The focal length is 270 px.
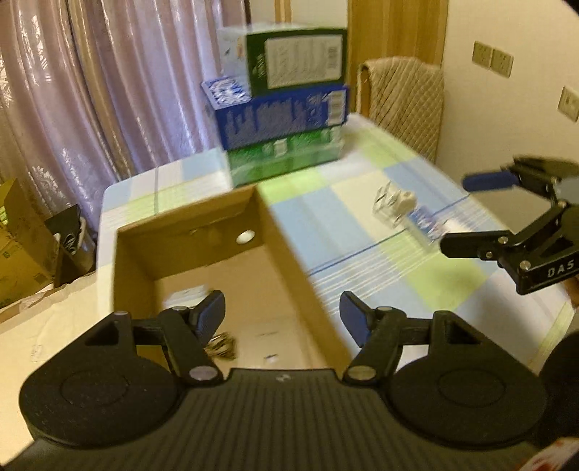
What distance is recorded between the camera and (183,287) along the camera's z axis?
40.8cm

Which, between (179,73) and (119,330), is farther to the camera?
(179,73)

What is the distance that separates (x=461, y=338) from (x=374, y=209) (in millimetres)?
455

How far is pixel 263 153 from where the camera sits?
1.747 ft

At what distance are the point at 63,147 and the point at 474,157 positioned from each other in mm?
2008

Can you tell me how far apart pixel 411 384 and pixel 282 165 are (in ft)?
1.796

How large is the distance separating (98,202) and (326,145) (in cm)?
150.0

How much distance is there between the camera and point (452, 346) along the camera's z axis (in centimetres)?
6.5

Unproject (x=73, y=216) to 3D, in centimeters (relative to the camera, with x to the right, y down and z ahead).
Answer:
(-122.4, -7.9, 122.7)

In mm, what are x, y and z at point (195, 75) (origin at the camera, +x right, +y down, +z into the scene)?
(-459, -808, 1203)

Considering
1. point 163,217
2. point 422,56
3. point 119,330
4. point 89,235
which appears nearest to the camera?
point 119,330

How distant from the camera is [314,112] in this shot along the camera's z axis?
1.663 feet

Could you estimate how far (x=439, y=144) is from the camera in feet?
3.359

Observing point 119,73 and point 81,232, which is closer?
point 119,73

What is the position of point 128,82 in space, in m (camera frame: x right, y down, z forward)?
(-0.775, -0.737, 1.041)

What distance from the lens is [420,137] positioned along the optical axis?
2.960ft

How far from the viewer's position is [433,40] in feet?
2.335

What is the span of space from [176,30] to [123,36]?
0.894 ft

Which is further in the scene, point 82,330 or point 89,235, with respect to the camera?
point 89,235

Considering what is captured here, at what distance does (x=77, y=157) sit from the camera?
1.156m

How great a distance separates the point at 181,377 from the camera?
58 millimetres

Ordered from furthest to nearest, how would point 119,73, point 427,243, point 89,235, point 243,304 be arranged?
point 89,235 → point 119,73 → point 427,243 → point 243,304

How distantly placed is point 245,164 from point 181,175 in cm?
18.9
